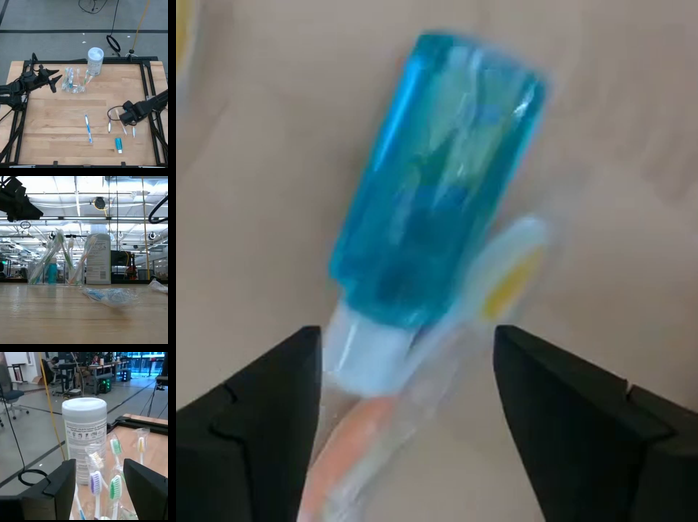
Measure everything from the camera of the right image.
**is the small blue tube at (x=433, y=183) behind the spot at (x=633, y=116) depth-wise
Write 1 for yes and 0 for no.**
0

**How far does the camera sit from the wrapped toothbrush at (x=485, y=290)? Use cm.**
15.2 centimeters.

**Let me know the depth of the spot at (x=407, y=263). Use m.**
0.133 meters.

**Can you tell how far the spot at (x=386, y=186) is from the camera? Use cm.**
12.6 centimeters.

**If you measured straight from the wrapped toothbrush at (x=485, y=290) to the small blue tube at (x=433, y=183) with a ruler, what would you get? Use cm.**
4.2 centimeters.

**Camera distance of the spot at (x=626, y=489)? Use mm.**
66 millimeters.

